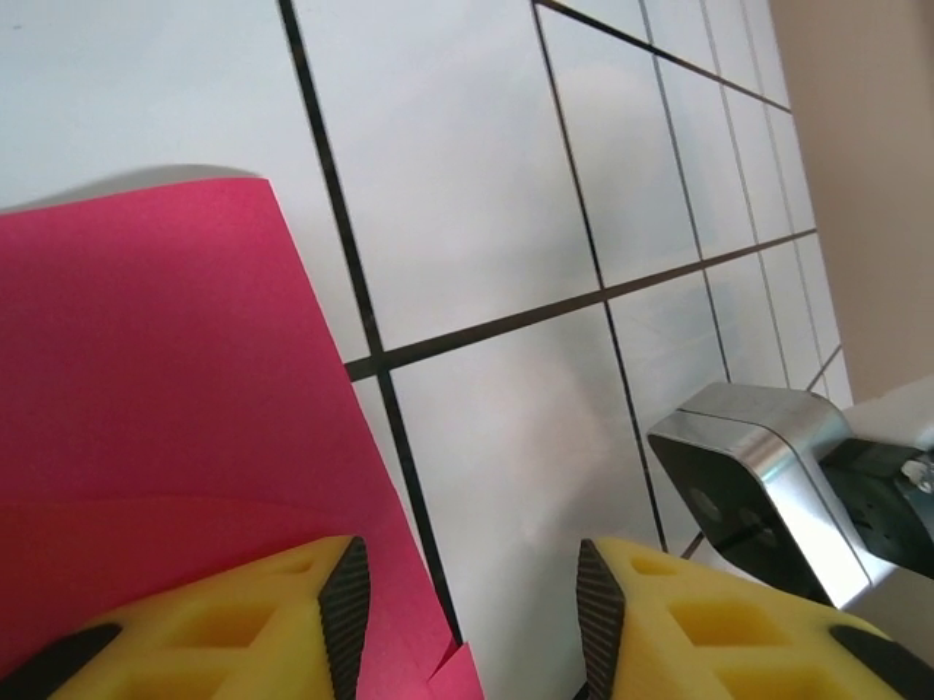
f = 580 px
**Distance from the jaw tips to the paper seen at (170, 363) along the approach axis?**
0.7 centimetres.

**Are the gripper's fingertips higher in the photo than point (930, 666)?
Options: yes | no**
yes

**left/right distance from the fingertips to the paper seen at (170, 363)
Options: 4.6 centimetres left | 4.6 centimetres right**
4.6 centimetres left

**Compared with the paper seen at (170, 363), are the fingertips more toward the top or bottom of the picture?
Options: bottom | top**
bottom

